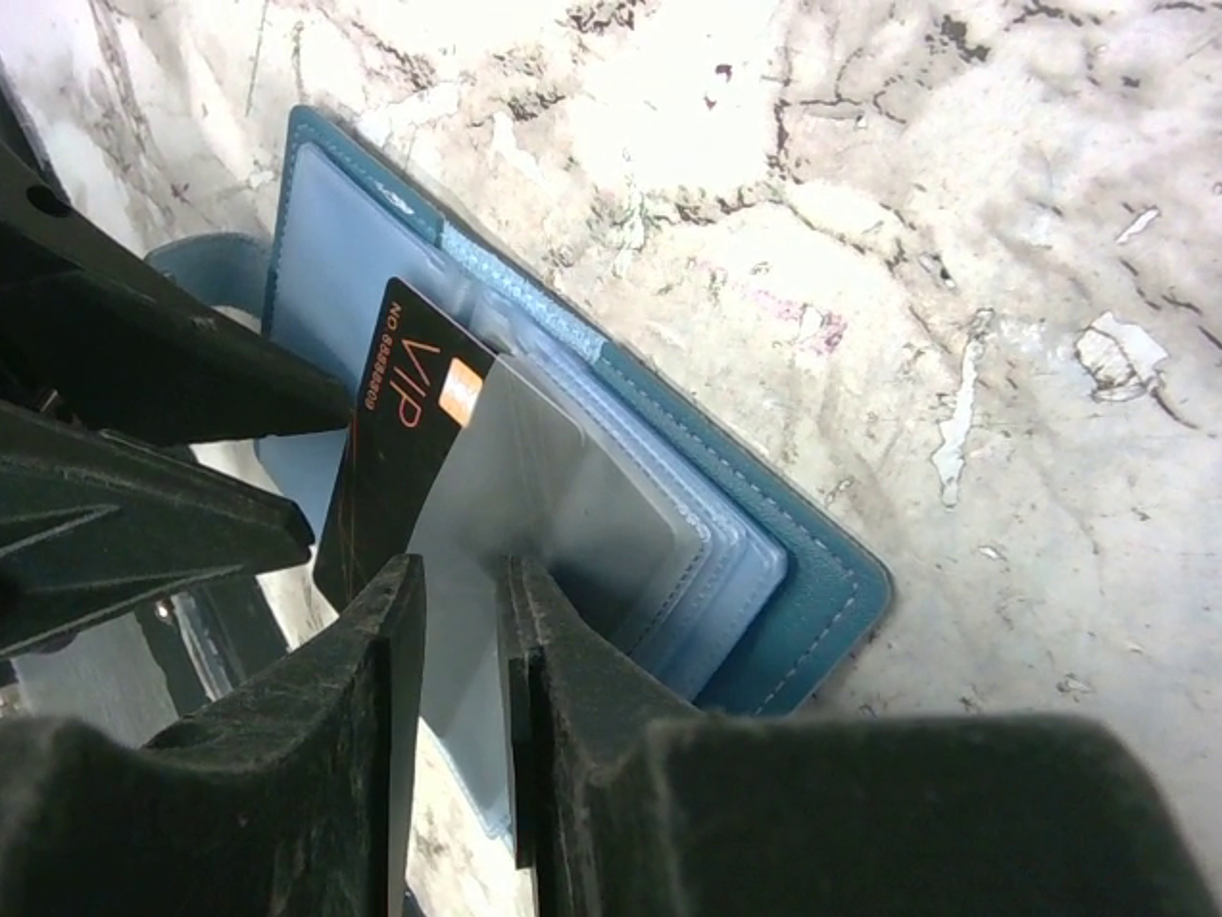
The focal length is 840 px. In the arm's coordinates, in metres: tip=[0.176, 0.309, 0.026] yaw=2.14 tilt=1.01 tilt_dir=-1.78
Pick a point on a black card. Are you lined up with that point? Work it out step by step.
Black card: at (427, 370)
Going straight down, the gripper lands at: (540, 546)
Error right in the picture ≈ -0.019 m
Error up in the picture ≈ 0.033 m
Picture right, in the arm's axes = (cos(yaw), sin(yaw)) = (cos(2.14), sin(2.14)) = (-0.539, 0.842)
Picture up, in the arm's axes = (-sin(yaw), cos(yaw)) = (-0.842, -0.539)
Move = error right × picture right + error up × picture up = -0.019 × (-0.539, 0.842) + 0.033 × (-0.842, -0.539) = (-0.018, -0.034) m
New position = tip + move = (0.176, 0.309) + (-0.018, -0.034) = (0.158, 0.275) m
Length of the move = √((-0.018)² + (-0.034)²) = 0.038 m
Lined up (within 0.02 m)? 0.038 ≥ 0.02, so no
